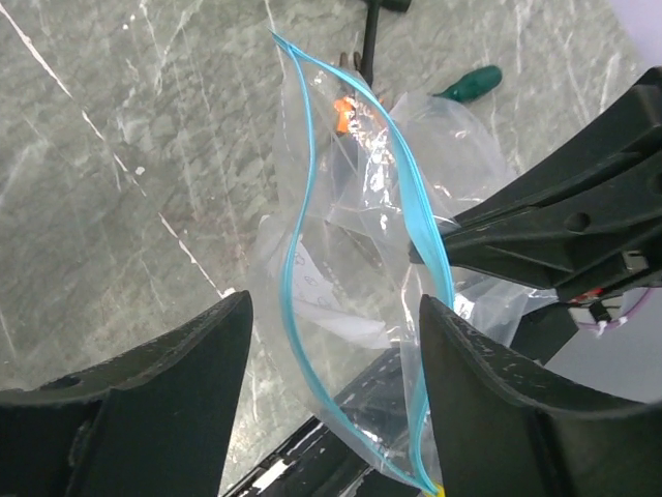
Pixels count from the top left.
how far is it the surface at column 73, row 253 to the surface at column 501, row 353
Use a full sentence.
Taking depth into account, the surface at column 73, row 253 and the surface at column 501, row 353 are 13.7 in apart.
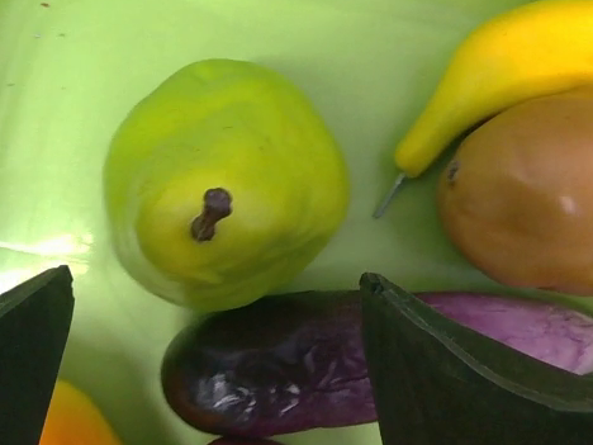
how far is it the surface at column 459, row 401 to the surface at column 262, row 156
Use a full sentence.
Taking depth into account, the surface at column 459, row 401 and the surface at column 262, row 156 are 2.5 in apart.
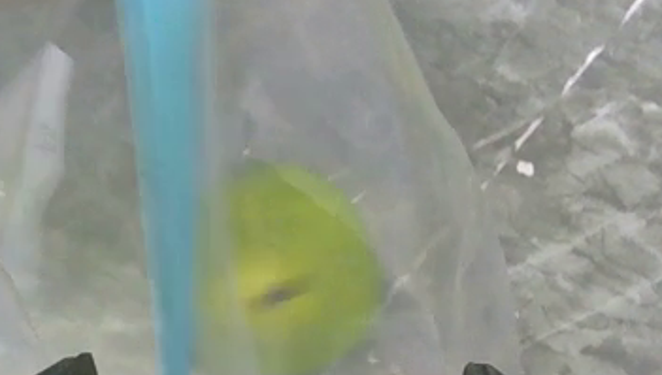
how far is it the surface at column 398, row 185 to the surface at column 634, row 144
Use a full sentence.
Taking depth into account, the surface at column 398, row 185 and the surface at column 634, row 144 are 3.8 in apart.
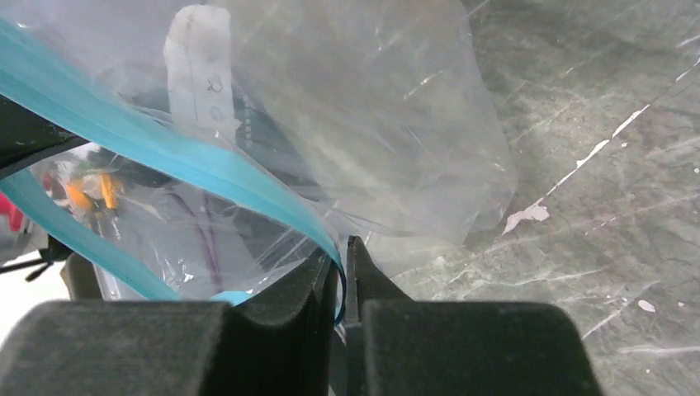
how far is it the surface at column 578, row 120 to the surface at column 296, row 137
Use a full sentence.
Taking depth into account, the surface at column 578, row 120 and the surface at column 296, row 137 are 10.4 in apart.
